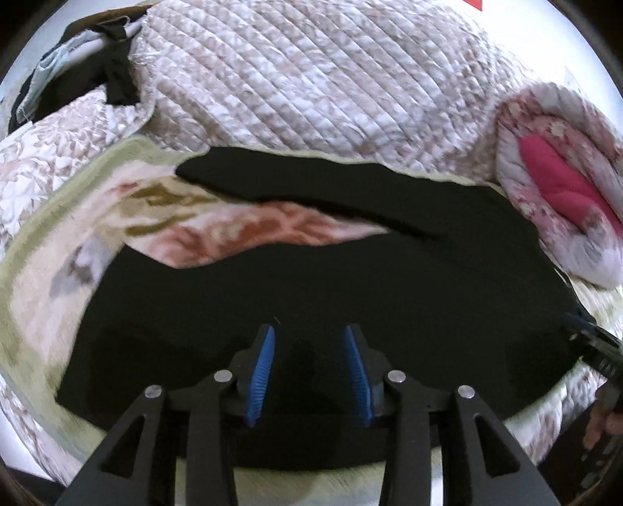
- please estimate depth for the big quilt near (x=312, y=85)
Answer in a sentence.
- Its depth is about 374 mm.
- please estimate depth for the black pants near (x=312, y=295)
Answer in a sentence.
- Its depth is about 181 mm.
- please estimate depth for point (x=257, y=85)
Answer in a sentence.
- Its depth is about 361 mm.
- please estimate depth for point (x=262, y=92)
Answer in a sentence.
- Its depth is about 369 mm.
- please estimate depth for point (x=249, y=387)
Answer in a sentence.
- Its depth is about 75 mm.
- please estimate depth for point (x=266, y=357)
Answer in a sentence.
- Its depth is about 99 mm.
